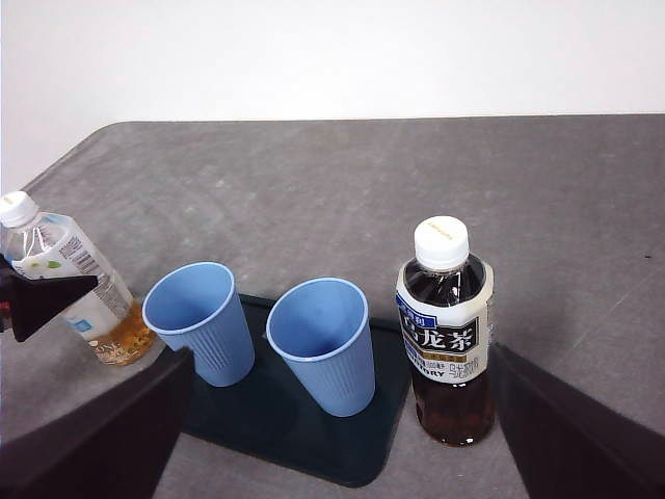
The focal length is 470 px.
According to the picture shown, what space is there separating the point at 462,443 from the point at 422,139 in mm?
470

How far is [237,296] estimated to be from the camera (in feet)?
1.399

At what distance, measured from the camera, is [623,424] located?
0.081 m

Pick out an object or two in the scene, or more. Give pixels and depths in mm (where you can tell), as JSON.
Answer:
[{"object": "dark bottle", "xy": [446, 348], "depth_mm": 291}, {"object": "cups", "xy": [198, 317]}]

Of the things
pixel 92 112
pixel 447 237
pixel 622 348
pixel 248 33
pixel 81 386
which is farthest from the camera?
pixel 92 112

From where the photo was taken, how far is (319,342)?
433 millimetres

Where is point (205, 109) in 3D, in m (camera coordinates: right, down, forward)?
(-0.258, -0.263, 0.895)

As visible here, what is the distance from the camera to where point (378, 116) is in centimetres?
78.9

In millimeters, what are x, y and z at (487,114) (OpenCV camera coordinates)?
(227, -206, 727)

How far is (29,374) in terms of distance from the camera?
0.527m

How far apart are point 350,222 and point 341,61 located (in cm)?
29.5

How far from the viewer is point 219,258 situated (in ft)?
2.000

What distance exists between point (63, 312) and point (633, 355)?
1.693 feet

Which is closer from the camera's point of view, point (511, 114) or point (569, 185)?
point (569, 185)

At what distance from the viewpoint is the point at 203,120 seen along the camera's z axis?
914 millimetres

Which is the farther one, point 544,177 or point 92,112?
point 92,112

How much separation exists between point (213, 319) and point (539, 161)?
1.528 feet

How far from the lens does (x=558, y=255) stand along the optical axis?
500 millimetres
